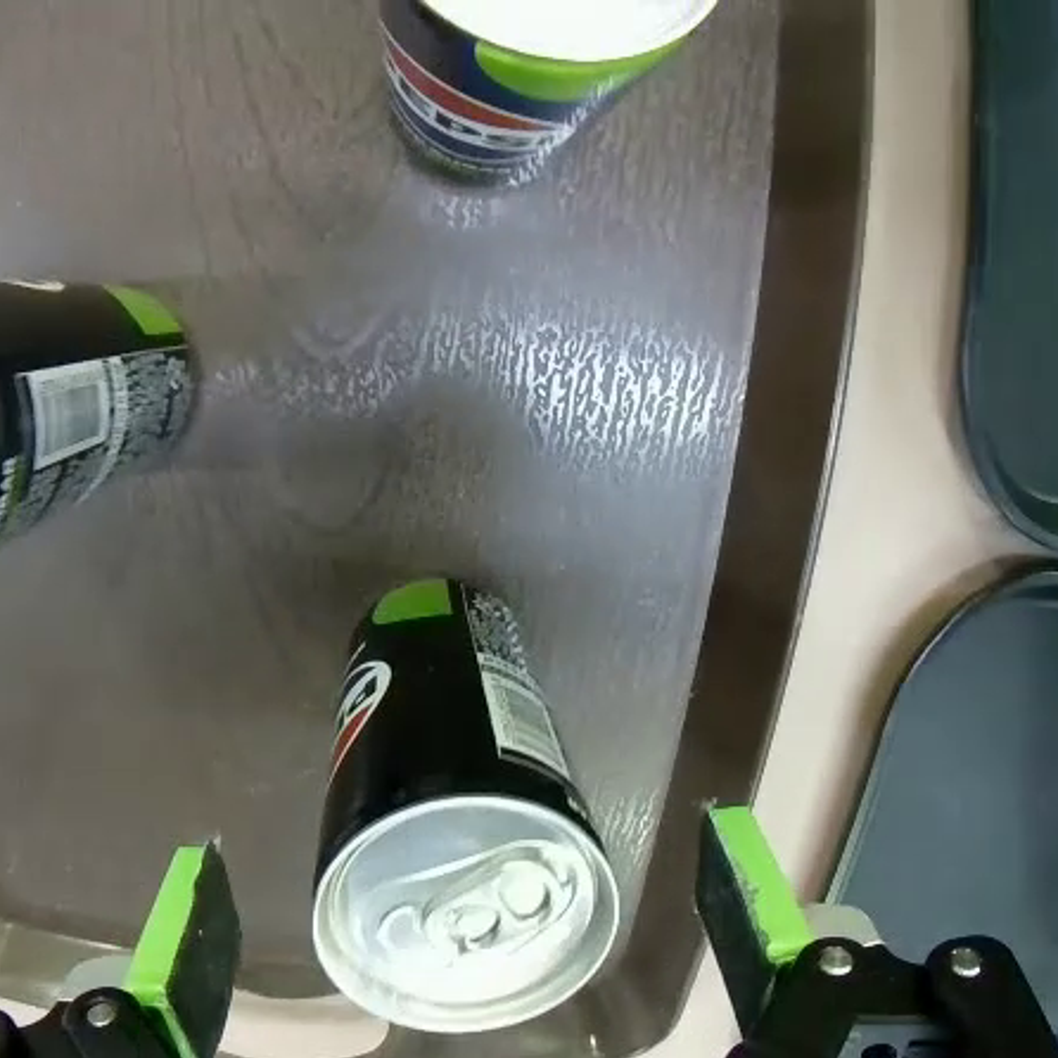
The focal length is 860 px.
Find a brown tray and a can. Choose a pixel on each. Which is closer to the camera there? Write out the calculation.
Brown tray: at (482, 385), depth ≈ 22.3 cm
Can: at (468, 890), depth ≈ 13.6 cm
Compare the depths: 13.6 < 22.3
Answer: can
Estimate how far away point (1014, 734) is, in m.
0.271
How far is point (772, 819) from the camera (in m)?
0.279
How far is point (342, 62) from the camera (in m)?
0.192
